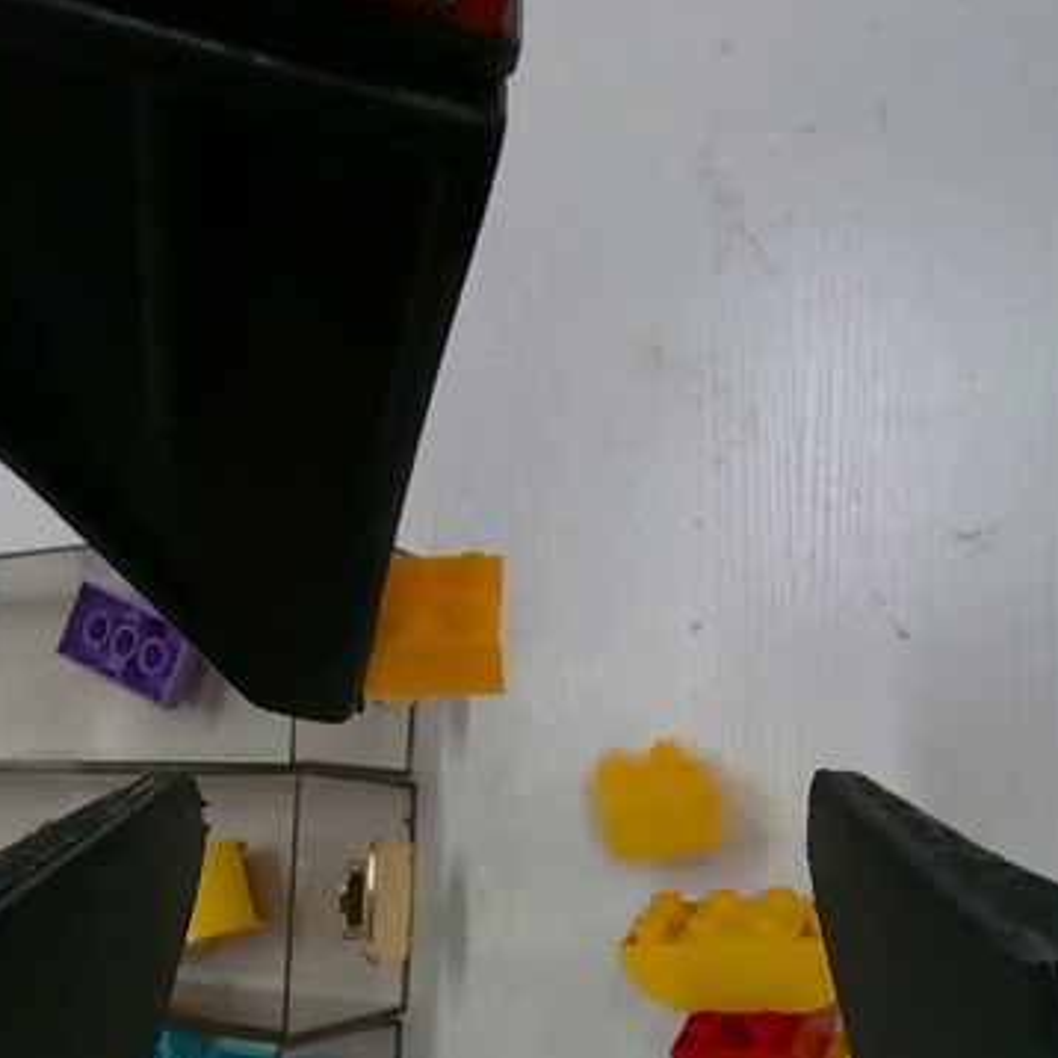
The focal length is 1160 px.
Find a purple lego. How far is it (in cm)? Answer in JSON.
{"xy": [122, 639], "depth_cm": 43.9}
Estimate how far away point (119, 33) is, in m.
0.07
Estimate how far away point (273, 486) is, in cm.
11.1
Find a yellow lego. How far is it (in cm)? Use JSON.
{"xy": [444, 607], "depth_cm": 14.5}
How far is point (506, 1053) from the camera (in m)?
0.37
